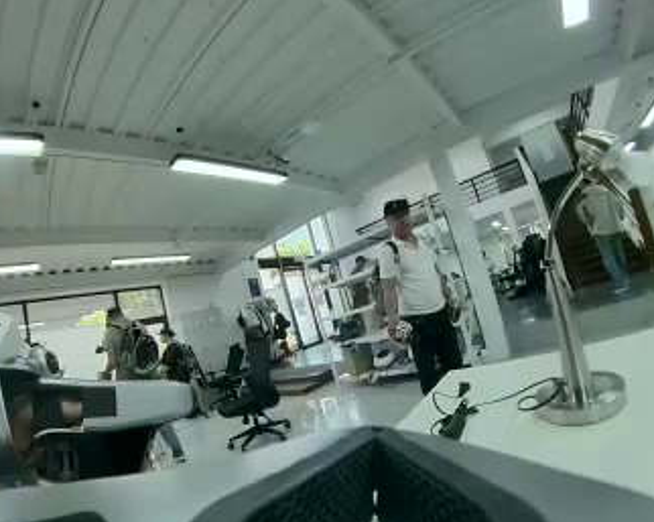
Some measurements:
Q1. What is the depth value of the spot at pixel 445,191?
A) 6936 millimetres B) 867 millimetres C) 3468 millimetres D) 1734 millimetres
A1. C)

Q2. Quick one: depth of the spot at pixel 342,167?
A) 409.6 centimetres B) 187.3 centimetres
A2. A)

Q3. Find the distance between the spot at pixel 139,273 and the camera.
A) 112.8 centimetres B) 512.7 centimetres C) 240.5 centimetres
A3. B)

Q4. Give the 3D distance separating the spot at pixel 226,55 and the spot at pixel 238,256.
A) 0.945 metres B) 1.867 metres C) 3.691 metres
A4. C)

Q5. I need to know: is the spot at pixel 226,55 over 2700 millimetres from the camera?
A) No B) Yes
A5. A)

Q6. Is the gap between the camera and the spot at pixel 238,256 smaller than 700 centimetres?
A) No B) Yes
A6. B)

